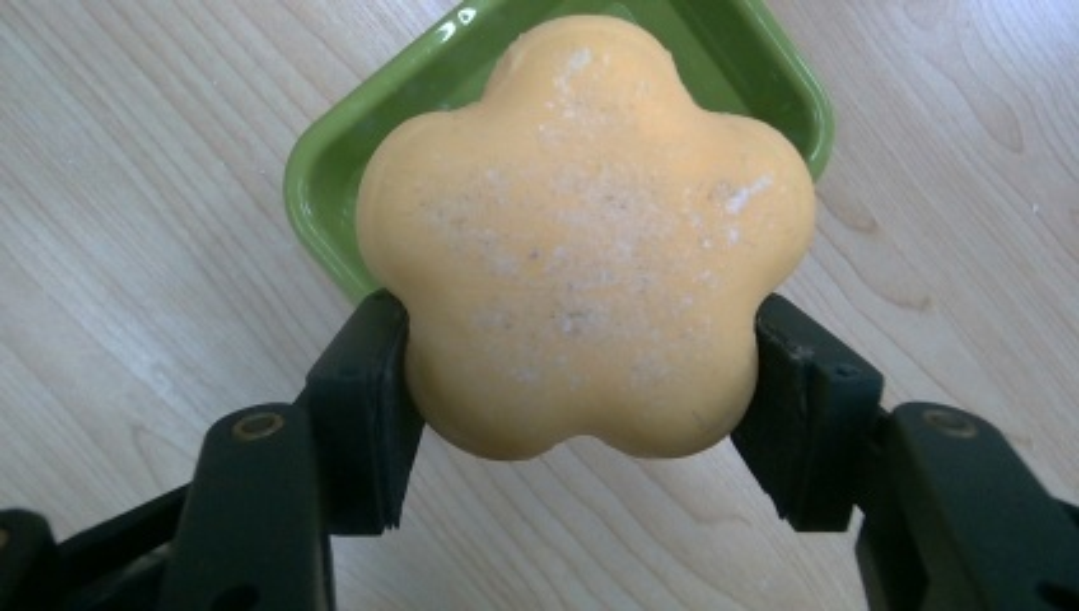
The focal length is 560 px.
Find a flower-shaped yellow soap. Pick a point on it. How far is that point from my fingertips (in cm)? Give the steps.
Where the fingertips would meet: at (582, 337), depth ≈ 11.2 cm
Flower-shaped yellow soap: at (586, 235), depth ≈ 6.9 cm
Ahead = object depth - fingertip depth = 6.9 - 11.2 = -4.3 cm
Right of the fingertips ≈ -0.3 cm
Down from the fingertips ≈ -1.5 cm
Straight-line distance = √(ahead² + right² + down²) = √((-4.3)² + (-0.3)² + (-1.5)²) = 4.6 cm
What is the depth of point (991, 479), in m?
0.057
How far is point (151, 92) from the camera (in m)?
0.162
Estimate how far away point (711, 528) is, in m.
0.186
